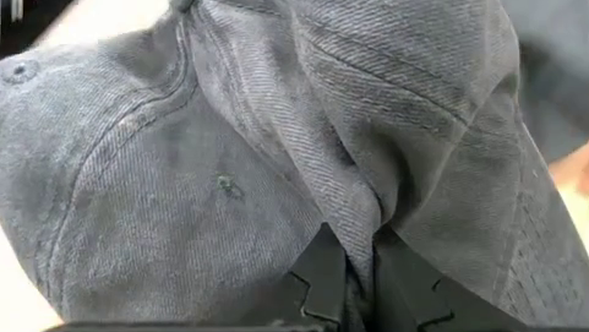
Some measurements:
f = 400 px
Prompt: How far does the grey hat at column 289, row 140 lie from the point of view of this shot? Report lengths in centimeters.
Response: Around 10.2 centimeters.

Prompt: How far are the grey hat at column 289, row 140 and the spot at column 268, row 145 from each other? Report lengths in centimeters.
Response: Estimated: 1.4 centimeters.

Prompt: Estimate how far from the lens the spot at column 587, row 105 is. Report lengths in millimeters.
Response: 307 millimeters or so.

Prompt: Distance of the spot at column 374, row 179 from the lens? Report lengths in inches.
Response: About 3.7 inches from the camera.

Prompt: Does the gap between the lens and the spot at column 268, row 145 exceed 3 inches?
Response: yes

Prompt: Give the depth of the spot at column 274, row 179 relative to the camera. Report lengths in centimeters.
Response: I'd estimate 11.7 centimeters.

